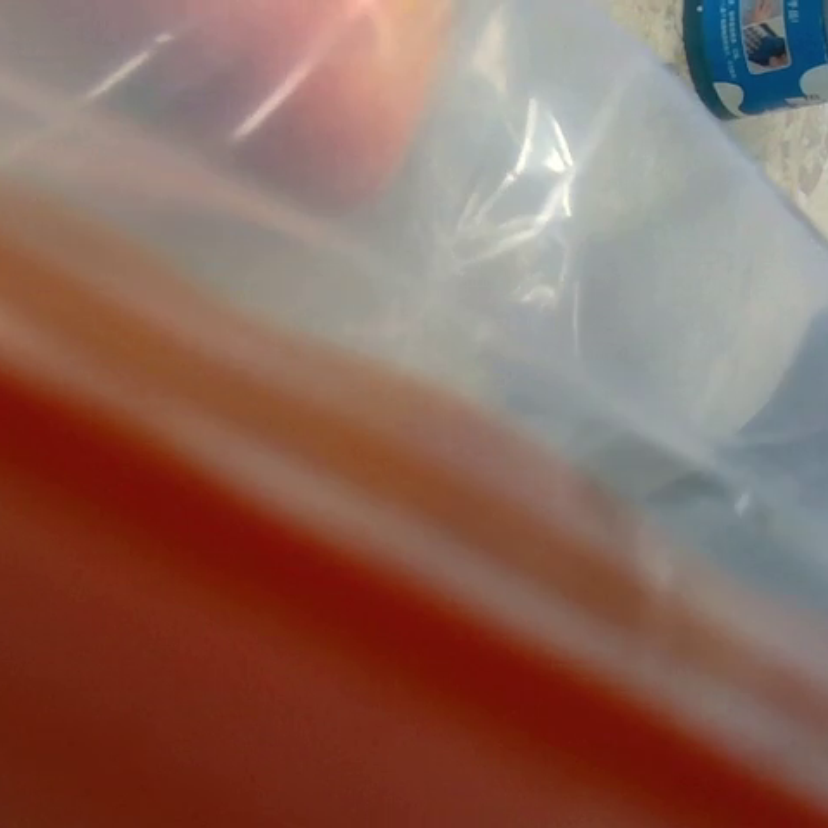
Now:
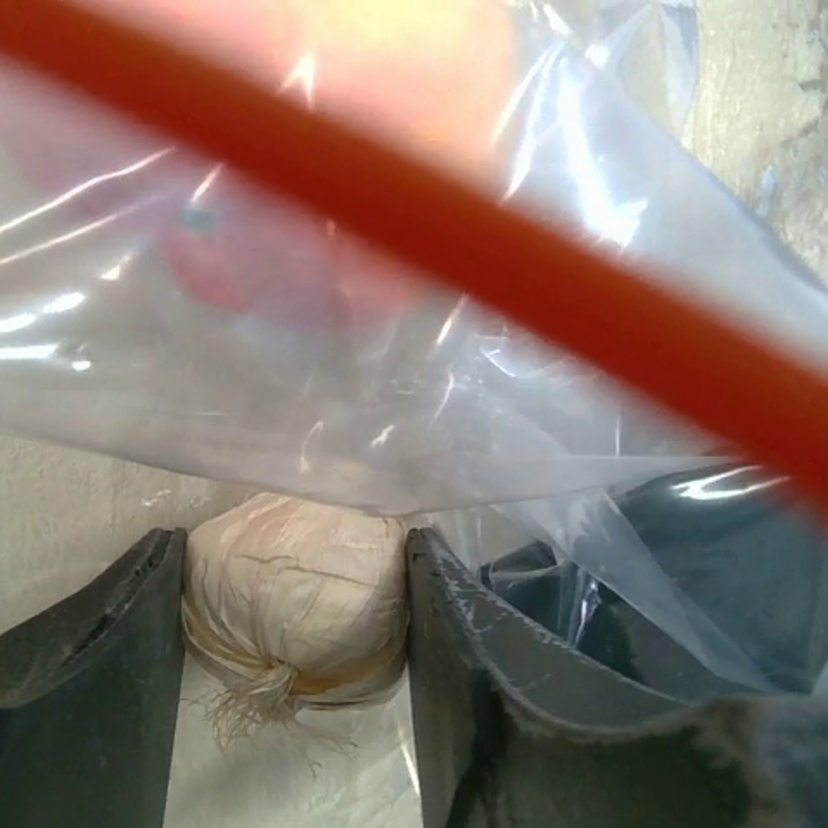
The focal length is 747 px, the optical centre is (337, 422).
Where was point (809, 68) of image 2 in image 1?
[666, 51]
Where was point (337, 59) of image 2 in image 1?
out of view
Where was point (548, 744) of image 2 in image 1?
on the gripper
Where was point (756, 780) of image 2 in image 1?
on the gripper
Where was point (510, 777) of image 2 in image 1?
on the gripper
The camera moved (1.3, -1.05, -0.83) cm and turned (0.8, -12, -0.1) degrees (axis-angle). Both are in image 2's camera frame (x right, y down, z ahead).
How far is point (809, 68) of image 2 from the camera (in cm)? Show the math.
Match in image 1: (666, 51)
Lens distortion: small
Corrected for the turn = (666, 51) rotated by (-0.8, 12, 0.1) degrees = (872, 19)
Shift in x = 872 - 809 = 63 px
Pixels from centre = 872 - 337 = 535 px
Depth = (focal length · move right - pixels from centre · move ahead) / shift = (747 · 1.3 - 535 · (-0.83)) / 63 = (971.1 - (-444.05)) / 63 = 1415.15 / 63 = 22.5 cm
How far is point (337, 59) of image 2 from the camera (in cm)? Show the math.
Match in image 1: out of view, so can't triangulate
Estimated depth ≈ 15.7 cm
